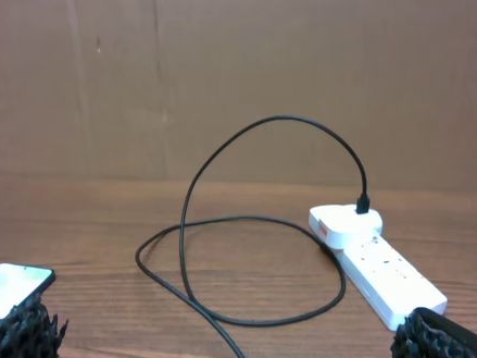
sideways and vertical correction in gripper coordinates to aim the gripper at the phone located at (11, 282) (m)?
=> The gripper should go 0.241 metres to the left and 0.169 metres down.
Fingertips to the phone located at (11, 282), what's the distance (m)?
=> About 0.372 metres from the phone located at (11, 282).
